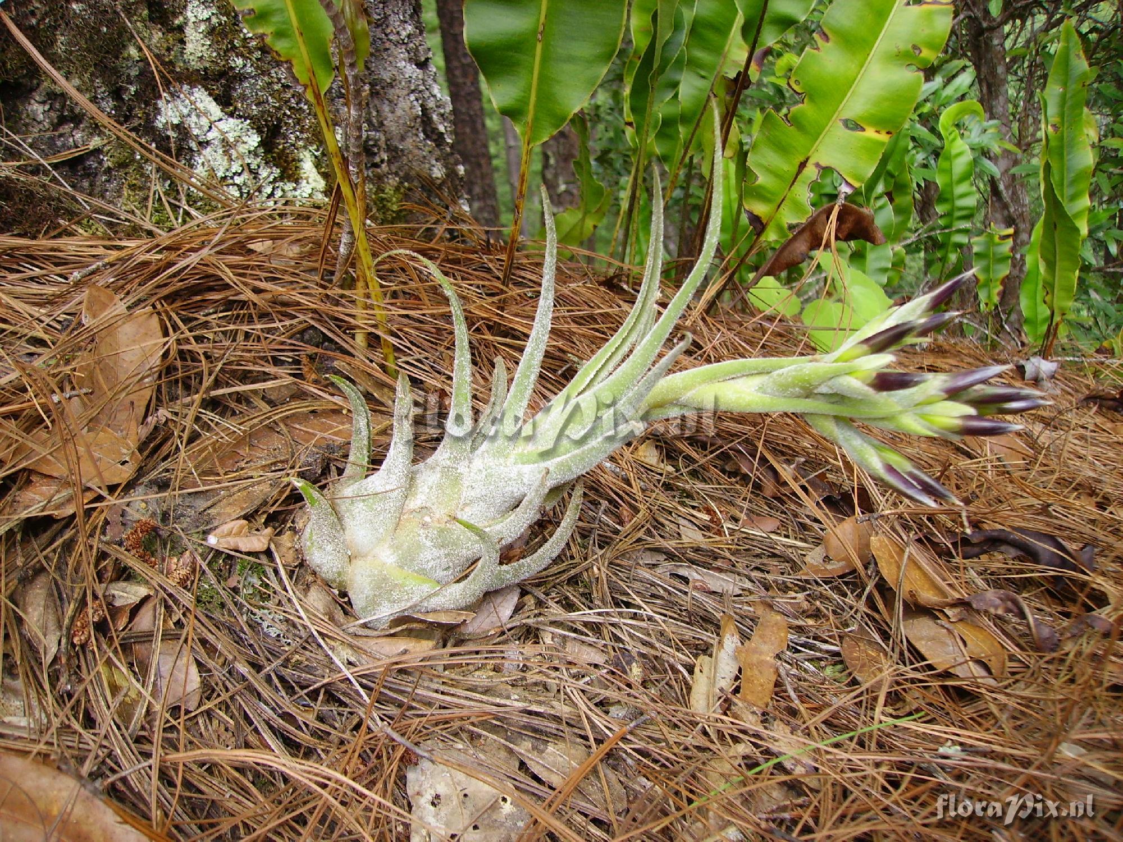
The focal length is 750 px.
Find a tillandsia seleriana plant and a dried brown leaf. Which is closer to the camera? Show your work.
Tillandsia seleriana plant: pixel (596, 416), depth ≈ 24.6 cm
Dried brown leaf: pixel (818, 236), depth ≈ 40.4 cm
Compare the depths: 24.6 < 40.4
Closer: tillandsia seleriana plant
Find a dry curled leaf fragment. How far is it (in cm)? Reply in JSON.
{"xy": [761, 658], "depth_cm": 26.8}
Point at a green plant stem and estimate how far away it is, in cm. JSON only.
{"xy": [797, 753], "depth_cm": 24.2}
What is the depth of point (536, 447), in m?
0.257
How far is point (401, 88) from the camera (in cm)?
40.8
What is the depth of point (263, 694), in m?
0.241
